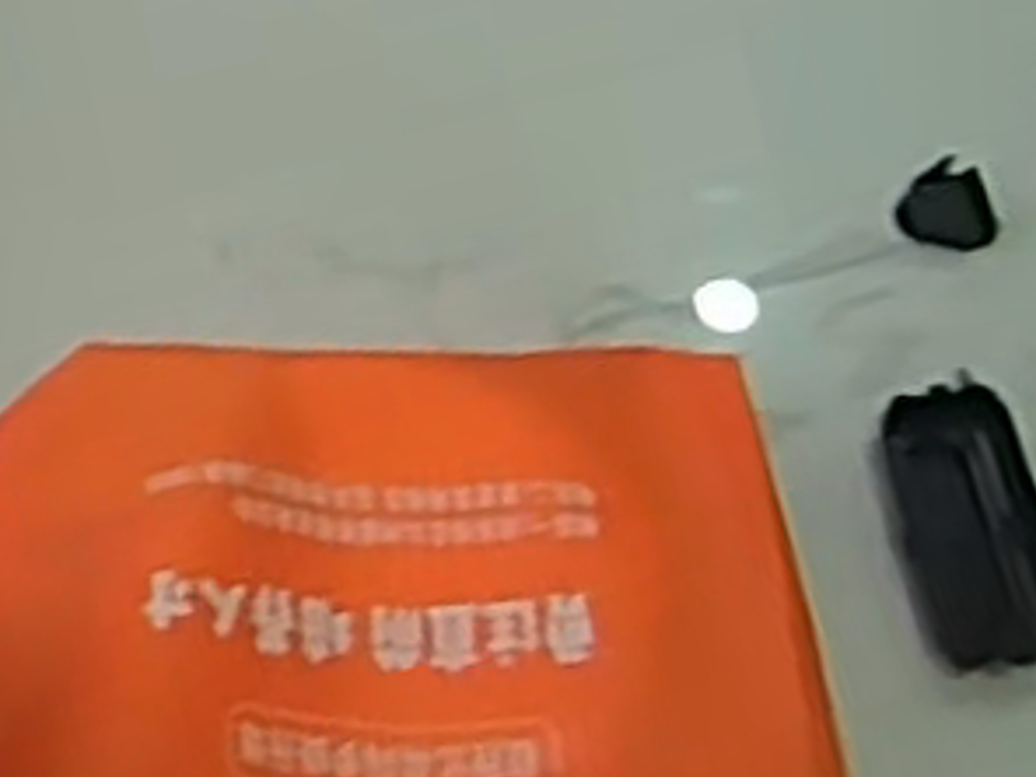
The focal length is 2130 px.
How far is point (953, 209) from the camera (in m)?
0.879
